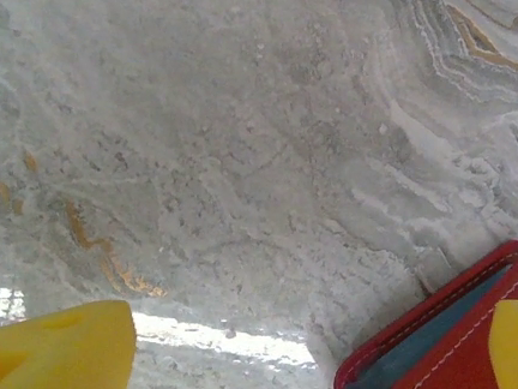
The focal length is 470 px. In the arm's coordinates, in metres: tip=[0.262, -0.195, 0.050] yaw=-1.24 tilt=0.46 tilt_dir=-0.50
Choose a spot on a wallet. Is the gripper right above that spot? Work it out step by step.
Wallet: at (417, 379)
Going straight down, the gripper lands at: (264, 260)
Error right in the picture ≈ 0.036 m
Error up in the picture ≈ -0.030 m
Picture right, in the arm's axes = (cos(yaw), sin(yaw)) = (cos(-1.24), sin(-1.24)) = (0.325, -0.946)
Picture up, in the arm's axes = (-sin(yaw), cos(yaw)) = (0.946, 0.325)
Move = error right × picture right + error up × picture up = 0.036 × (0.325, -0.946) + (-0.030) × (0.946, 0.325) = (-0.017, -0.044) m
Target = tip + move = (0.262, -0.195) + (-0.017, -0.044) = (0.245, -0.239) m
Length of the move = √((-0.017)² + (-0.044)²) = 0.047 m
Lined up (within 0.02 m)? 0.047 ≥ 0.02, so no
